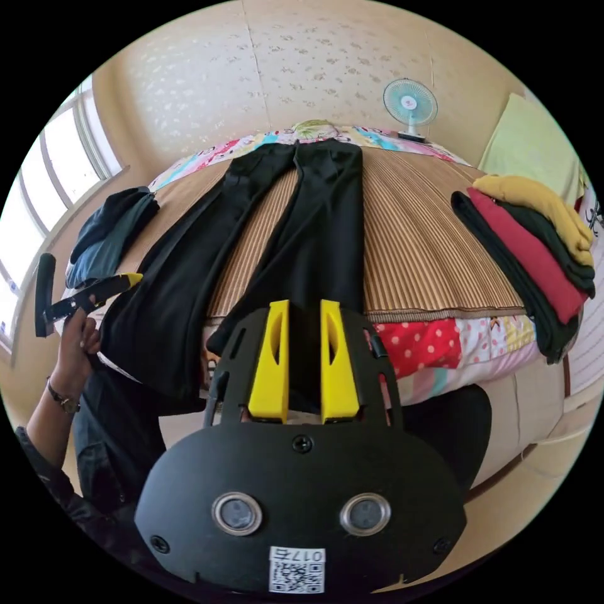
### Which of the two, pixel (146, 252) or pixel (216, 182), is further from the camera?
Pixel (216, 182).

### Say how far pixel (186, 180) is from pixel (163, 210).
Approx. 28.6cm.

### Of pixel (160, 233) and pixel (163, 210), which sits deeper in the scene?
Pixel (163, 210).

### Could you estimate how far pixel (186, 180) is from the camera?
Approx. 54.9cm.

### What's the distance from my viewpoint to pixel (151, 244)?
Approx. 30.2cm.

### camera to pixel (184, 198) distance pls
Approx. 41.7cm.

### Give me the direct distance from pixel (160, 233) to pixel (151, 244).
Approx. 3.9cm.

